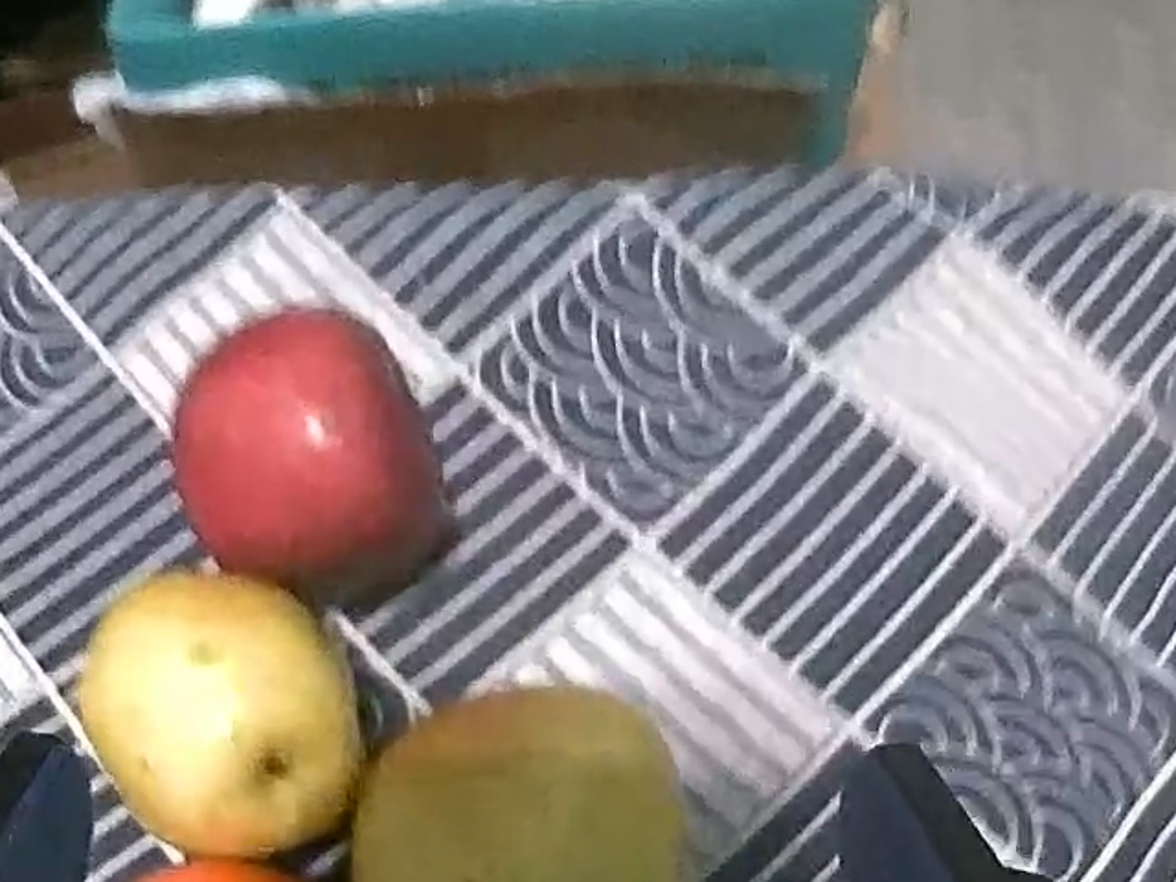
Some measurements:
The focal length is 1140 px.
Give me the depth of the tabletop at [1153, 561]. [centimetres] The tabletop at [1153, 561] sits about 27.7 centimetres away.
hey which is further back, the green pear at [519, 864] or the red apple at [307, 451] The red apple is the farther one.
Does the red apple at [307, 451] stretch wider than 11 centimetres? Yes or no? no
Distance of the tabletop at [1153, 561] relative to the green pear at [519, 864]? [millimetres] My estimate is 205 millimetres.
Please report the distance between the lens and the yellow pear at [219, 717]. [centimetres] Around 21.6 centimetres.
